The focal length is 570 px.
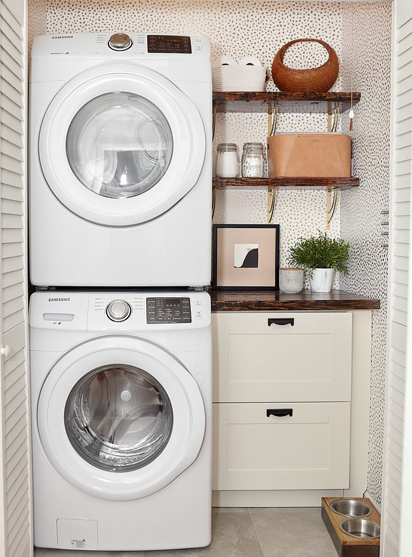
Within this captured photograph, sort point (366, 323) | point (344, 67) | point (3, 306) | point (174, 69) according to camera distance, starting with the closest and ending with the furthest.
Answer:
point (3, 306) → point (174, 69) → point (366, 323) → point (344, 67)

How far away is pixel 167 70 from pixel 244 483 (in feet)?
5.37

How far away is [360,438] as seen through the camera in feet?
7.82

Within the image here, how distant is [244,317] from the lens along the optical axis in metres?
2.30

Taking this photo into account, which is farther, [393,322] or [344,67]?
[344,67]

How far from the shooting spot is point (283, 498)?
2426 millimetres

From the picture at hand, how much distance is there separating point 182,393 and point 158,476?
0.97 feet

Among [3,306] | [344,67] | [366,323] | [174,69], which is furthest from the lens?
[344,67]

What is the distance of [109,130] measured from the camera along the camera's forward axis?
6.62 ft

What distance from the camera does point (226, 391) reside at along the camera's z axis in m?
2.32

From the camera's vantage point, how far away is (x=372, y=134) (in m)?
2.42

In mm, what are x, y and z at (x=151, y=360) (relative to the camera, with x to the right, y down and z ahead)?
(-185, 282, 1952)

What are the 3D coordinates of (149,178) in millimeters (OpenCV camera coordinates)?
(-201, -359, 2043)

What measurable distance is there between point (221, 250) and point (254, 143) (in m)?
0.53

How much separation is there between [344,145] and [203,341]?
120 cm

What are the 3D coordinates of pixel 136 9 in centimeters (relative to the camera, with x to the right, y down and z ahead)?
(-33, -128, 272)

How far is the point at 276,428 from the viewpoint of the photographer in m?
2.34

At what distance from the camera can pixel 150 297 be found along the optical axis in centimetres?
203

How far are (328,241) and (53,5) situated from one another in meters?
1.71

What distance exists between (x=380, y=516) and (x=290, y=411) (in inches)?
20.2

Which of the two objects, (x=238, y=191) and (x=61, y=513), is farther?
(x=238, y=191)

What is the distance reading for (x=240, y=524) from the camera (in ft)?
7.51
